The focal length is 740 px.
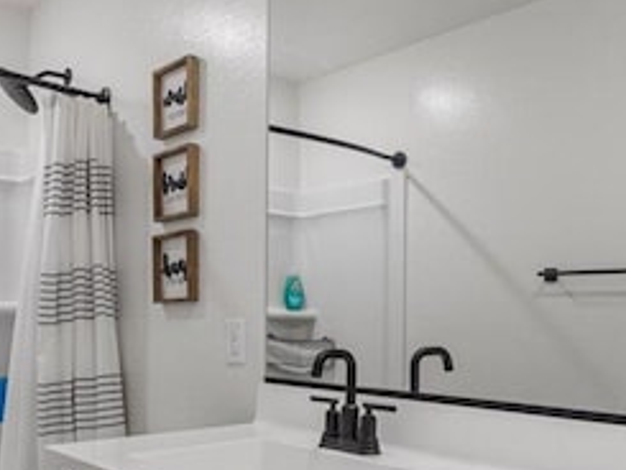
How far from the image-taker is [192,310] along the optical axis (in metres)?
2.17

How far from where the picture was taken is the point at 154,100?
2.35 metres

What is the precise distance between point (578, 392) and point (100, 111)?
180 cm

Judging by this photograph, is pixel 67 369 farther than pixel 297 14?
Yes

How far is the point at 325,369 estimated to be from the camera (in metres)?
1.79

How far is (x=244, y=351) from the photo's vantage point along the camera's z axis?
6.51 feet

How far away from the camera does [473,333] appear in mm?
1476

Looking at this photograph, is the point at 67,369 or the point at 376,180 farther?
the point at 67,369

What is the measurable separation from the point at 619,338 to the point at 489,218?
35cm

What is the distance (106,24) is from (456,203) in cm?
168

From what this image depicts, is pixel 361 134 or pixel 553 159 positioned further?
pixel 361 134

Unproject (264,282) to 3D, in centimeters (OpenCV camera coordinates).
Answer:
(-13, 13, 194)

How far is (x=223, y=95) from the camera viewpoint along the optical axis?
2118mm

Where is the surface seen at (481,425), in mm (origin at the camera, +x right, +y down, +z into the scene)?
(327, 375, 1421)

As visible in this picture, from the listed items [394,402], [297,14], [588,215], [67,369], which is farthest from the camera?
[67,369]

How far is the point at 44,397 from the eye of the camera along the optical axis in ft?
7.24

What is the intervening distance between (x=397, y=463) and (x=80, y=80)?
202cm

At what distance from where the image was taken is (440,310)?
155 cm

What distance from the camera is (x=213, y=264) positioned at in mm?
2109

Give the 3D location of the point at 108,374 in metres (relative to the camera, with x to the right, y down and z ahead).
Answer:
(-0.65, 0.45, 2.29)

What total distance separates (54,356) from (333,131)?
44.8 inches

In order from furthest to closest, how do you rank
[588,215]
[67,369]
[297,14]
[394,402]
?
[67,369], [297,14], [394,402], [588,215]

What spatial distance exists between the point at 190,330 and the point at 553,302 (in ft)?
3.78
